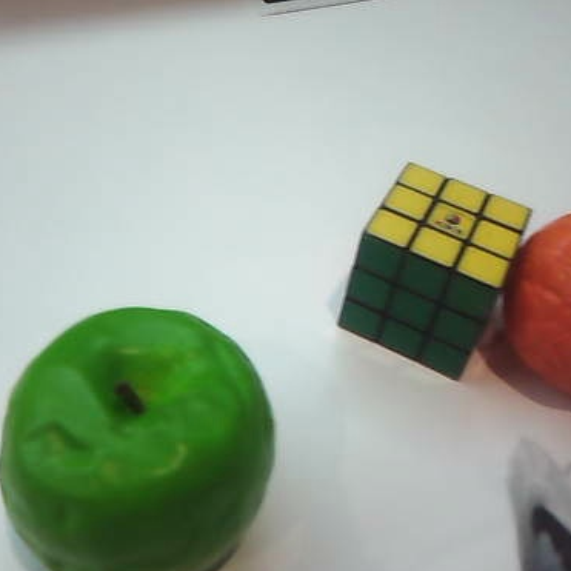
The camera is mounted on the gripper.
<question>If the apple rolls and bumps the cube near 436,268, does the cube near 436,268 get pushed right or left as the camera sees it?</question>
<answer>right</answer>
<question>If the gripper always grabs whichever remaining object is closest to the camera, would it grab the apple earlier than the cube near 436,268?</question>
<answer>yes</answer>
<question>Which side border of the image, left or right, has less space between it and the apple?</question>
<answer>left</answer>
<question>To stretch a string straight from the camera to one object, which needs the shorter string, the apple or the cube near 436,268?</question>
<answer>the apple</answer>
